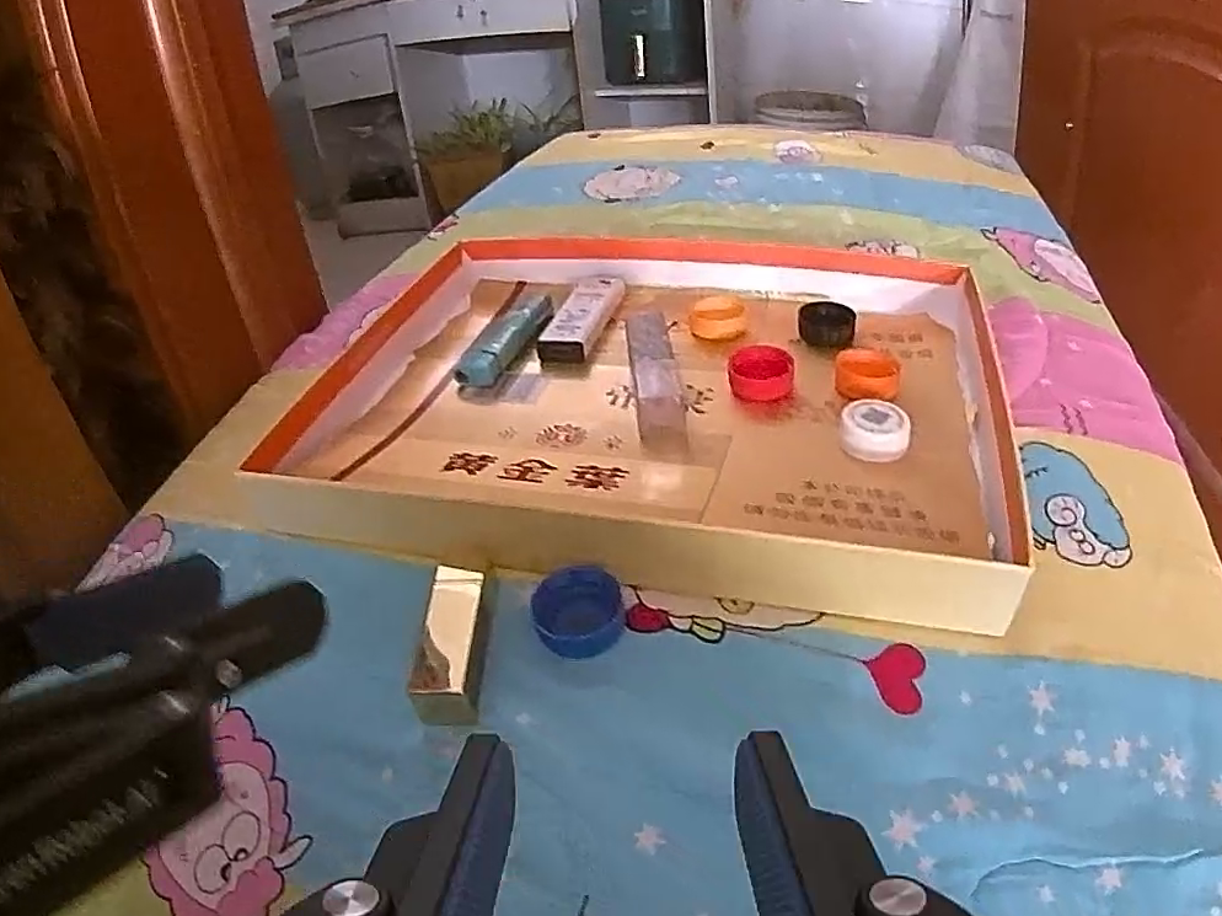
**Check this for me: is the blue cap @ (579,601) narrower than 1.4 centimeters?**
No.

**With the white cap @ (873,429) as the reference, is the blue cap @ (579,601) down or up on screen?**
Down.

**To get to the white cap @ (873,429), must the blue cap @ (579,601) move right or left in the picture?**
Right.

